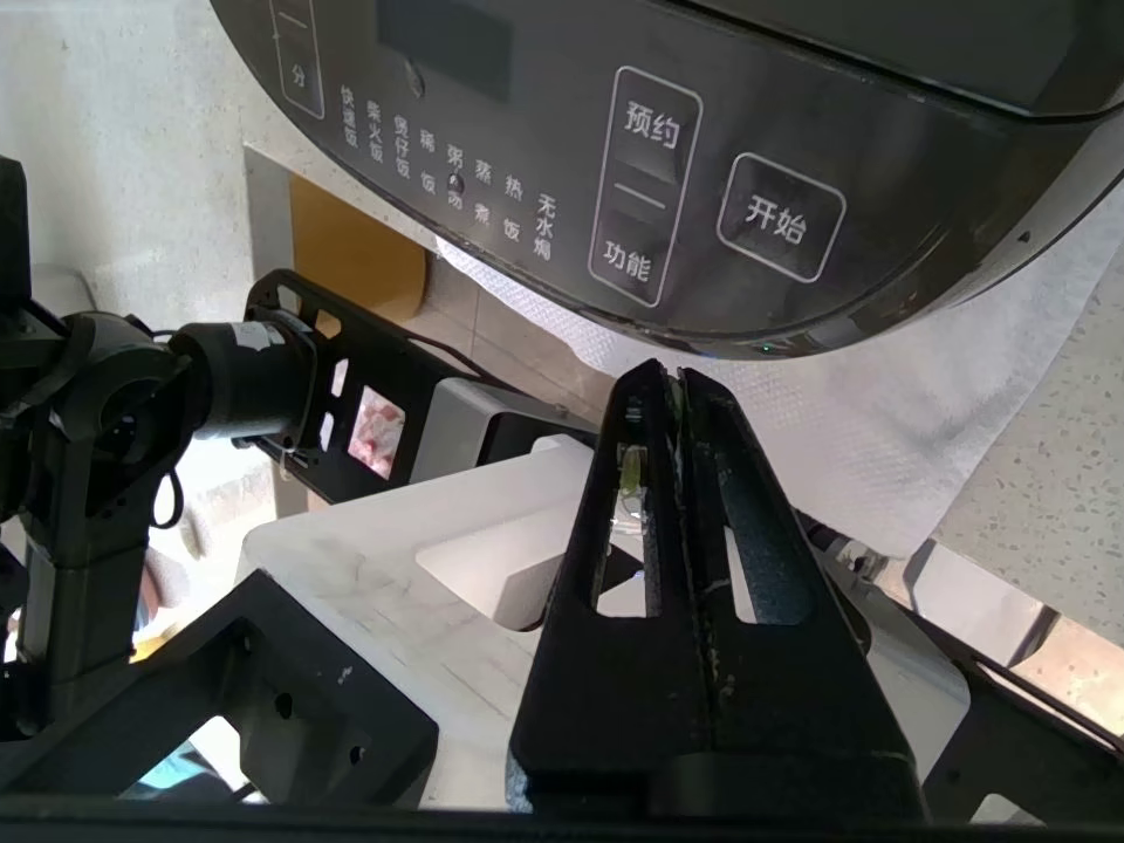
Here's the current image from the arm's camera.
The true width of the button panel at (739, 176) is twenty-two millimetres.
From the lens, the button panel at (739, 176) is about one hundred thirty-eight millimetres away.
